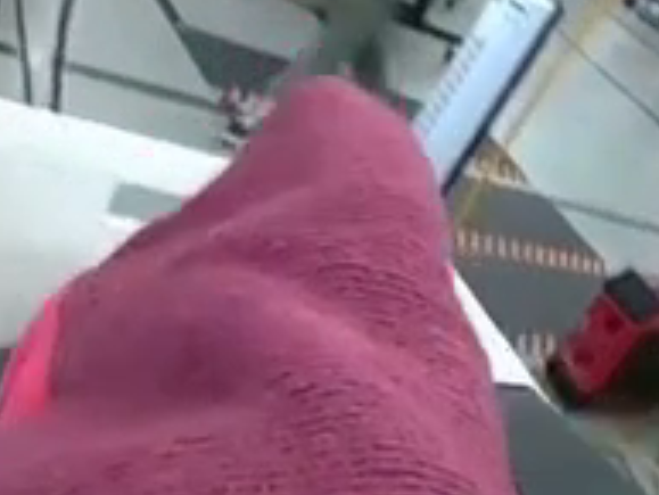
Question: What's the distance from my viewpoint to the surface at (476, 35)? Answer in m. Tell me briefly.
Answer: Roughly 2.649 m from the viewpoint.

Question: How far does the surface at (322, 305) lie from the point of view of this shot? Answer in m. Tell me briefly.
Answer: Somewhere near 0.091 m.

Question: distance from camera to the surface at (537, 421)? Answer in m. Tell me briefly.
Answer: That's 0.094 m.

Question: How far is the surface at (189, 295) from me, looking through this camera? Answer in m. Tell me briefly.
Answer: The surface at (189, 295) sits about 0.091 m away.

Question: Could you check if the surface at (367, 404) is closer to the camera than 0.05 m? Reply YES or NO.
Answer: NO.

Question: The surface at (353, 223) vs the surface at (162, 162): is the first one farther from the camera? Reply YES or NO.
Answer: NO.

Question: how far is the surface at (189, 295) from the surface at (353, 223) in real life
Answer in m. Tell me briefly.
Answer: Approximately 0.016 m.

